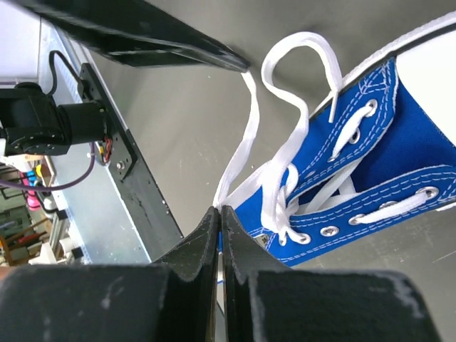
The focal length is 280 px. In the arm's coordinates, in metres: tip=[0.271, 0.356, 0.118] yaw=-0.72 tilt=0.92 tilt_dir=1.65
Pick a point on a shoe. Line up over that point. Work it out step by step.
Shoe: pixel (358, 169)
Going straight down, the gripper lands at: (241, 202)
Error right in the picture ≈ 0.047 m
Error up in the picture ≈ 0.019 m
Picture right, in the arm's axes = (cos(yaw), sin(yaw)) = (cos(-0.72), sin(-0.72)) = (0.752, -0.659)
Picture up, in the arm's axes = (-sin(yaw), cos(yaw)) = (0.659, 0.752)
Move = error right × picture right + error up × picture up = 0.047 × (0.752, -0.659) + 0.019 × (0.659, 0.752) = (0.048, -0.017) m
Goal = tip + move = (0.271, 0.356) + (0.048, -0.017) = (0.319, 0.339) m
Distance to move = √(0.048² + (-0.017)²) = 0.051 m
Lined up to begin with (within 0.02 m)? 0.051 ≥ 0.02, so no
